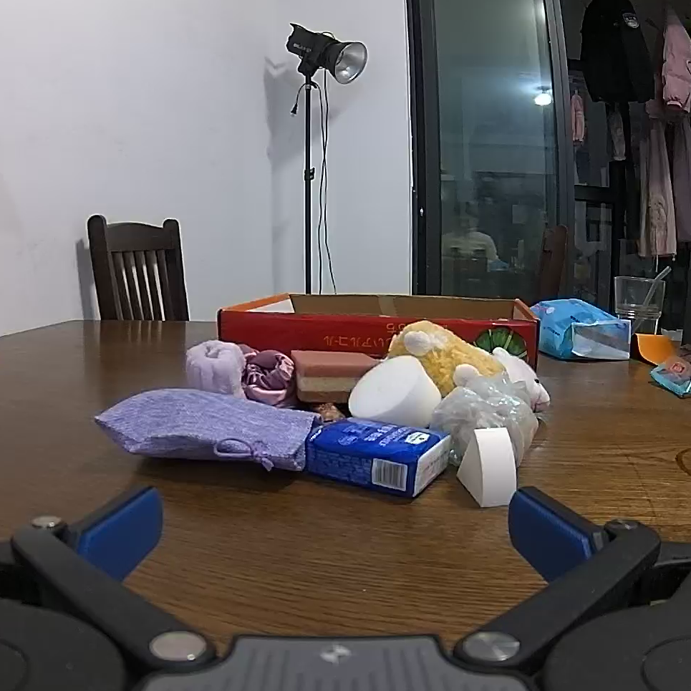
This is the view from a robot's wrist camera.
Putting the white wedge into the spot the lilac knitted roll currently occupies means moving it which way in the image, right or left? left
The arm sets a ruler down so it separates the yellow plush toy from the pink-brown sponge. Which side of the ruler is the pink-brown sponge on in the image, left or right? left
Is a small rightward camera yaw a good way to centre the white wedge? yes
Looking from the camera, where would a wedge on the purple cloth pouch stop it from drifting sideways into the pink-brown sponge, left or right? right
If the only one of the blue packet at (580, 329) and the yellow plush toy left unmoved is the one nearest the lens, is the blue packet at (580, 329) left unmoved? no
